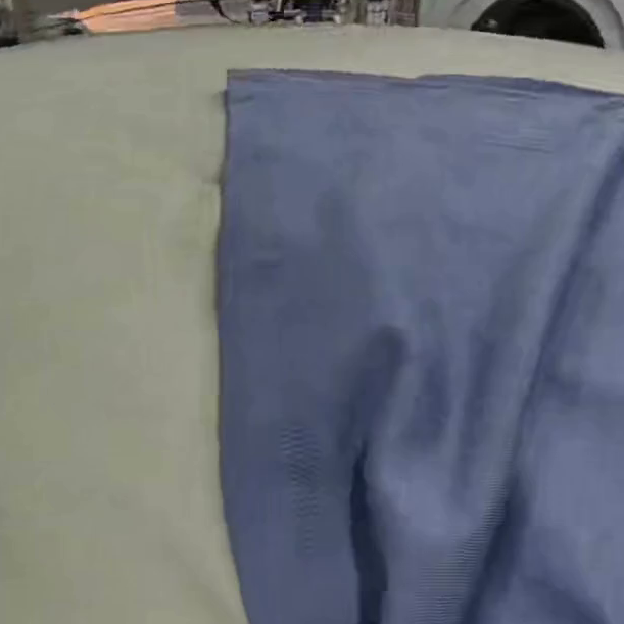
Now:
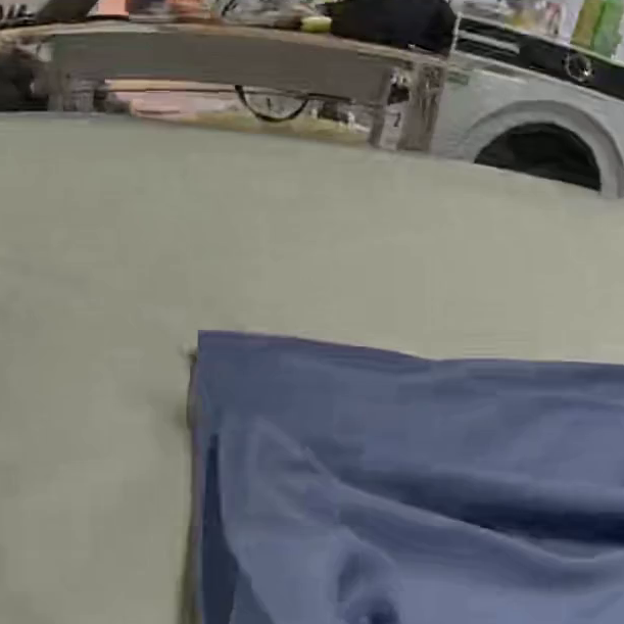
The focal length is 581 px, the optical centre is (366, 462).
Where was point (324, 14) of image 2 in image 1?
out of view
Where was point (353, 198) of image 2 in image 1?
[332, 55]
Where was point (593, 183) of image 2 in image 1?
[596, 44]
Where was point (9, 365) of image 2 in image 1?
out of view
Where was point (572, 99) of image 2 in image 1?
out of view
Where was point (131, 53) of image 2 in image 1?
out of view
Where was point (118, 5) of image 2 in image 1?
out of view
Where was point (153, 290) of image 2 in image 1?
[106, 139]
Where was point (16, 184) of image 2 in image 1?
out of view
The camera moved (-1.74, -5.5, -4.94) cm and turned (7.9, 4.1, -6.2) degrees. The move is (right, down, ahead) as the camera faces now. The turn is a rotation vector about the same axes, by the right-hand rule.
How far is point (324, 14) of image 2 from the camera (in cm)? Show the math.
Same point in image 1: out of view, so can't triangulate
Depth by eye ≈ 108.4 cm
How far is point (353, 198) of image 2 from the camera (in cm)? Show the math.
Same point in image 1: (332, 55)
Lens distortion: too large to triangulate
Depth by eye ≈ 59.6 cm
